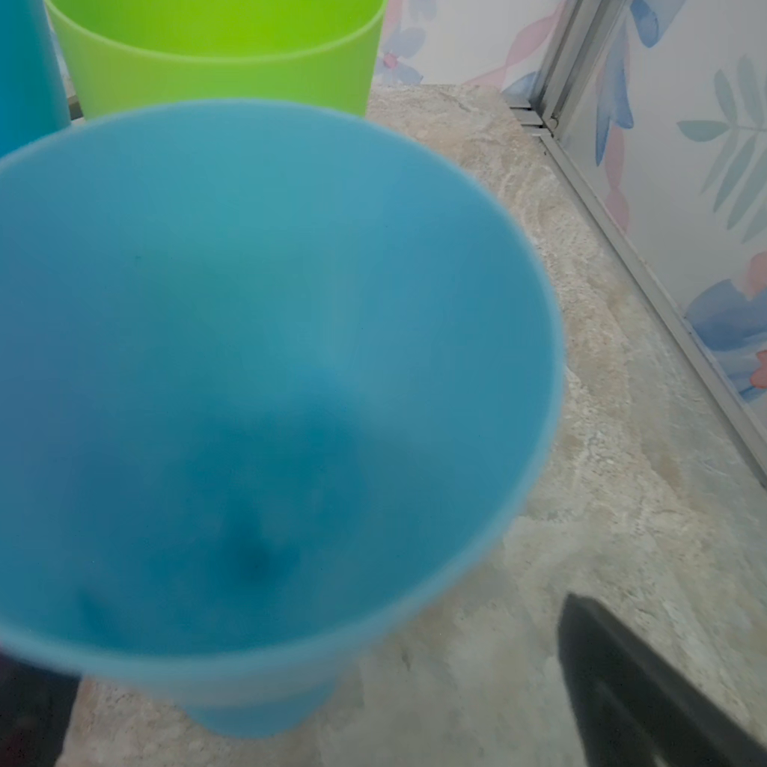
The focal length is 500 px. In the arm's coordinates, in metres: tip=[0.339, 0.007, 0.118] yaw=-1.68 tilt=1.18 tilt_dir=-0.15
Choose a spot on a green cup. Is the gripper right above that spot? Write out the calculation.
Green cup: pixel (191, 7)
Where the gripper would land: (287, 708)
Offset right in the image ≈ -0.041 m
Offset up in the image ≈ 0.153 m
Image right, in the arm's axes = (cos(yaw), sin(yaw)) = (cos(-1.68), sin(-1.68)) = (-0.109, -0.994)
Image up, in the arm's axes = (-sin(yaw), cos(yaw)) = (0.994, -0.109)
Move = offset right · image right + offset up · image up = -0.041 · (-0.109, -0.994) + 0.153 · (0.994, -0.109) = (0.157, 0.024) m
New position = tip + move = (0.339, 0.007) + (0.157, 0.024) = (0.496, 0.031) m
Distance to move = √(0.157² + 0.024²) = 0.159 m
Lined up (within 0.02 m)? 0.159 ≥ 0.02, so no
